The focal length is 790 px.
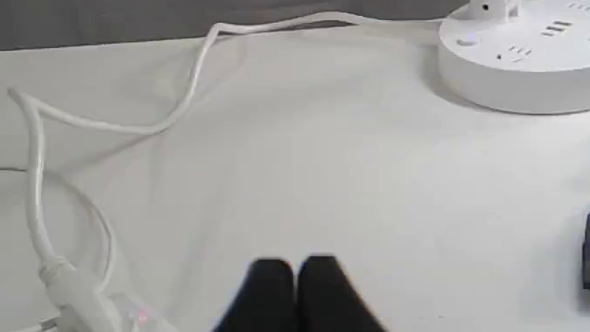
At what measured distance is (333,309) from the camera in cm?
9.9

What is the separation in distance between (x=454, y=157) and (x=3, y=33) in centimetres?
112.2

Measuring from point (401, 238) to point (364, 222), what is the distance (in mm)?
25

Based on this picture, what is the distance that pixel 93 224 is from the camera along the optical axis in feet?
1.581

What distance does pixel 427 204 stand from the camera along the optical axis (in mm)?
459

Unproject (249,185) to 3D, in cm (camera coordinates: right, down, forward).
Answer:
(-2.9, 1.2, 49.8)

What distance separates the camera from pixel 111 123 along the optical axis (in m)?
0.598

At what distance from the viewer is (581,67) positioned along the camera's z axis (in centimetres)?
50.5

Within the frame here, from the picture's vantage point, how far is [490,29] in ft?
1.865

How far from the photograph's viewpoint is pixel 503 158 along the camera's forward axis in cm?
48.9

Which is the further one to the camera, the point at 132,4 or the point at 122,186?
the point at 132,4

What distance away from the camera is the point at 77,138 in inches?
22.82

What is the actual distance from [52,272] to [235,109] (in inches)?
10.44

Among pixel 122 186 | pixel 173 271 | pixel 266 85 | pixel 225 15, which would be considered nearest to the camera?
pixel 173 271

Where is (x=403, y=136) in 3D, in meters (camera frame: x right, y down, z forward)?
(0.073, -0.020, 0.525)

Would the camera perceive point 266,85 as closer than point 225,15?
Yes

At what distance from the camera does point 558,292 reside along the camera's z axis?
1.272 ft

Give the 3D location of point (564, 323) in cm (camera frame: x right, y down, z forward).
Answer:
(12.3, 7.2, 37.0)

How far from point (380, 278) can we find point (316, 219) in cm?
6.4

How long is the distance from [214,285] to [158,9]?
101.9cm

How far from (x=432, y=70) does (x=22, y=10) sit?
1.007 m

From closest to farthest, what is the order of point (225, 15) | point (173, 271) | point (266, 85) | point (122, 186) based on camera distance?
1. point (173, 271)
2. point (122, 186)
3. point (266, 85)
4. point (225, 15)

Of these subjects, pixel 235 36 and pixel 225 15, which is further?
pixel 225 15
